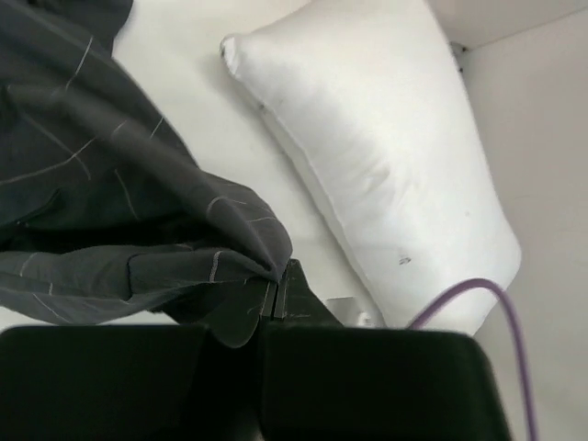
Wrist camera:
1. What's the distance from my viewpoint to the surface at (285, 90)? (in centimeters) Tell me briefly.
In camera coordinates, the surface at (285, 90) has a depth of 39.9 centimeters.
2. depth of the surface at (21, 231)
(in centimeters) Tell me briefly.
The estimated depth of the surface at (21, 231) from the camera is 29.3 centimeters.
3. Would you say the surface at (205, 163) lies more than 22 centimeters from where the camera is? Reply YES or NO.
YES
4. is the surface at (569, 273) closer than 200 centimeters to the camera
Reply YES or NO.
YES
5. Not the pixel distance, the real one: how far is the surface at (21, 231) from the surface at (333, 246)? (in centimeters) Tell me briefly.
Between the surface at (21, 231) and the surface at (333, 246), the distance is 42.4 centimeters.
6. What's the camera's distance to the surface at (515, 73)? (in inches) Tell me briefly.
The z-distance from the camera to the surface at (515, 73) is 30.1 inches.
